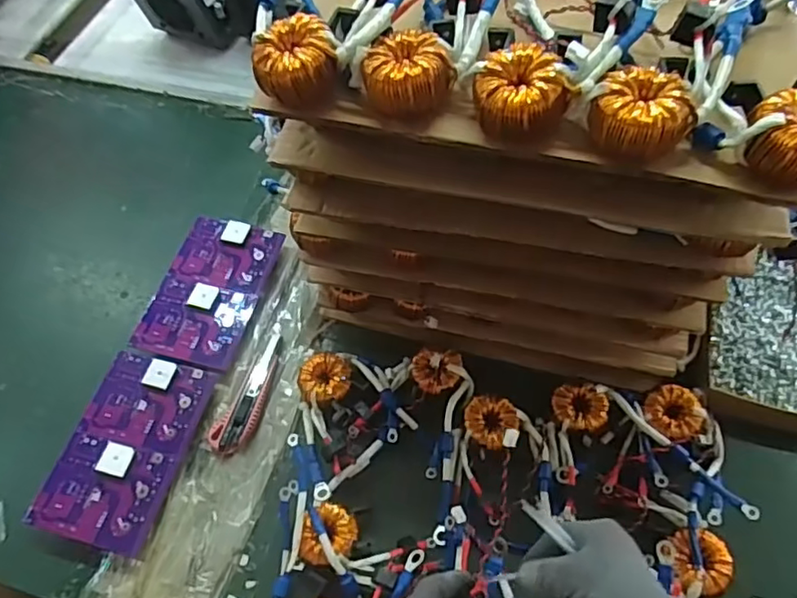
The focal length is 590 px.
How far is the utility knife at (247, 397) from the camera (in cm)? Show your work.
Opposite edges: (283, 339), (211, 449)
Actual size across the line of sight ~ 14.9 cm
Apparent size = sqrt((283 - 211)**2 + (449 - 339)**2) = 131 px
Distance = focal length * actual size / apparent size = 590 * 14.9 / 131 = 67.1 cm
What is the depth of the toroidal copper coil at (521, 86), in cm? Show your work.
Opposite edges: (521, 42), (521, 142)
Actual size across the line of sight ~ 6.7 cm
Apparent size = 142 - 42 = 100 px
Distance = focal length * actual size / apparent size = 590 * 6.7 / 100 = 39.5 cm
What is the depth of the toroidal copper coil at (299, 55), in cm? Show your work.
Opposite edges: (298, 12), (297, 110)
Actual size across the line of sight ~ 7.1 cm
Apparent size = sqrt((298 - 297)**2 + (110 - 12)**2) = 98 px
Distance = focal length * actual size / apparent size = 590 * 7.1 / 98 = 42.7 cm
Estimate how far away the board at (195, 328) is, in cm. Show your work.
Opposite edges: (145, 310), (244, 336)
Actual size across the line of sight ~ 12.1 cm
Apparent size = sqrt((244 - 145)**2 + (336 - 310)**2) = 102 px
Distance = focal length * actual size / apparent size = 590 * 12.1 / 102 = 70.0 cm
